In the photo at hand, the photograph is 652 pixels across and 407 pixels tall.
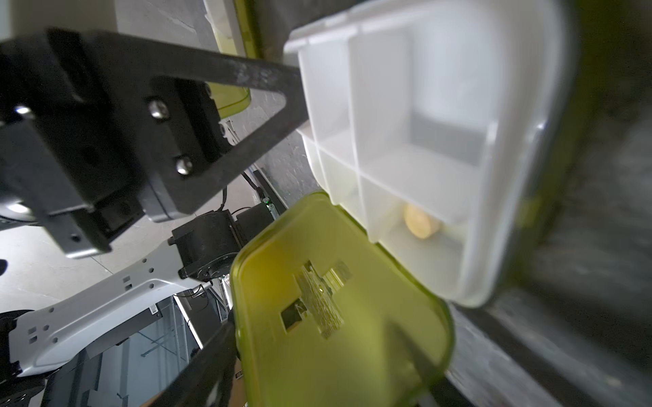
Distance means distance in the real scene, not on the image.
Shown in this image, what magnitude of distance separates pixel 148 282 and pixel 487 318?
1.170 ft

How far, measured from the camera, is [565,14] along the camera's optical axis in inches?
1.41

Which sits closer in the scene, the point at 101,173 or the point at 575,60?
the point at 575,60

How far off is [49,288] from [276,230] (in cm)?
76.8

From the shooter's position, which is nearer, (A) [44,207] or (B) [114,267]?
(A) [44,207]

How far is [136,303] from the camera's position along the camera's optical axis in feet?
0.972

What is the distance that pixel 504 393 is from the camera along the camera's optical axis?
0.088 m

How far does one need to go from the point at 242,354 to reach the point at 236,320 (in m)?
0.014

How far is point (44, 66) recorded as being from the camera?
0.068 meters

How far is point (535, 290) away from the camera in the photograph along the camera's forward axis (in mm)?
61

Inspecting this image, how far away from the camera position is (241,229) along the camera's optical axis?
1.152 ft

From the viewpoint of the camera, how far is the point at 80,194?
0.078 m

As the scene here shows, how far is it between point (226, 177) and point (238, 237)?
0.840 ft

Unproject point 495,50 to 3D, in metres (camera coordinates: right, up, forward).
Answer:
(0.034, 0.027, 0.043)

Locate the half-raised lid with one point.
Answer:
(338, 299)

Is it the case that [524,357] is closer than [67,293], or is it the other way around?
[524,357]

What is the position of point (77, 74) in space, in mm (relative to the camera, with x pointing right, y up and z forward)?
(-76, 39, 73)

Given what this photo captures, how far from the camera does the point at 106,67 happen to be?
7.5cm
